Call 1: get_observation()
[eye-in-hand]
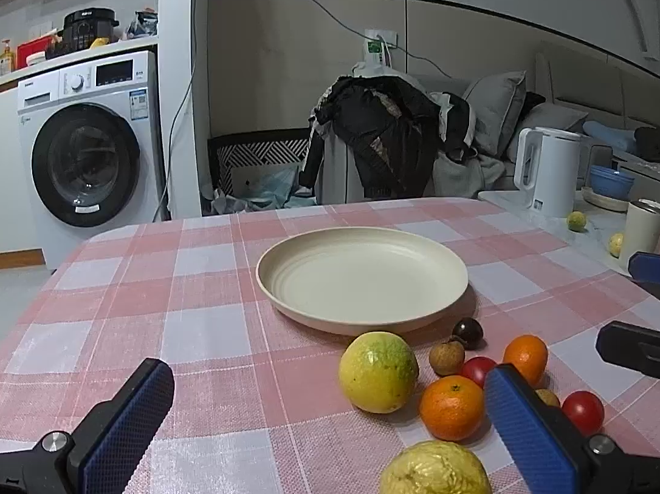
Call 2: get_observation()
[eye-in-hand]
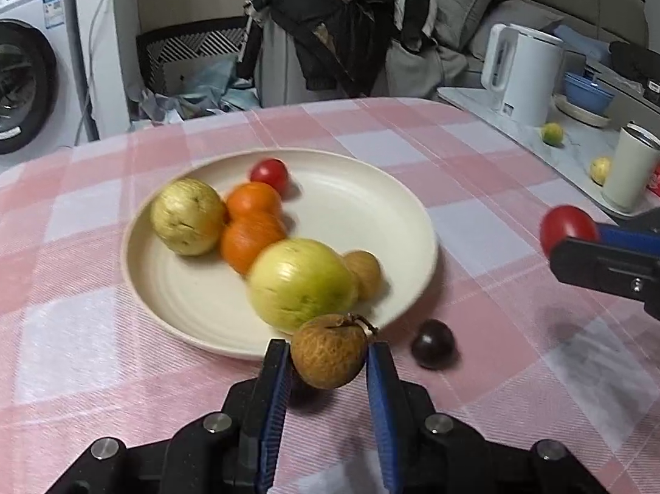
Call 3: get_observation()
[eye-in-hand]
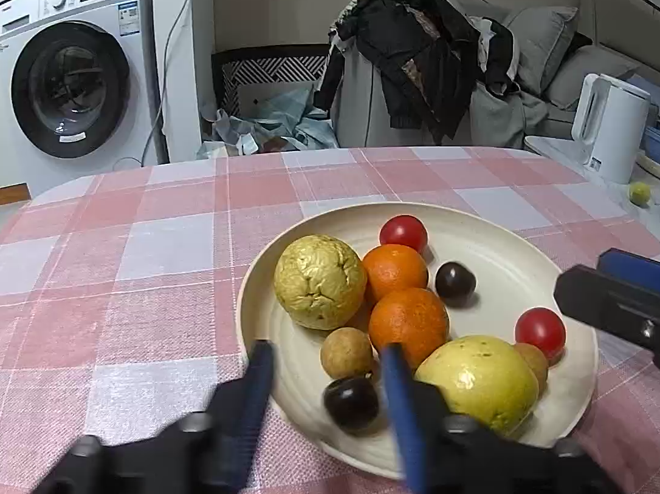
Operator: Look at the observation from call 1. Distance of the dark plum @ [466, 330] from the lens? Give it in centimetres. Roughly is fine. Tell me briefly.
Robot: Roughly 26 centimeters from the viewpoint.
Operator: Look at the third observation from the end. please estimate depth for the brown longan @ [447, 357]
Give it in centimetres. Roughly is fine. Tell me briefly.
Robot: About 24 centimeters from the camera.
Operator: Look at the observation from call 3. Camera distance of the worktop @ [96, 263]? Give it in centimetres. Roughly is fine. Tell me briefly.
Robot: That's 24 centimeters.
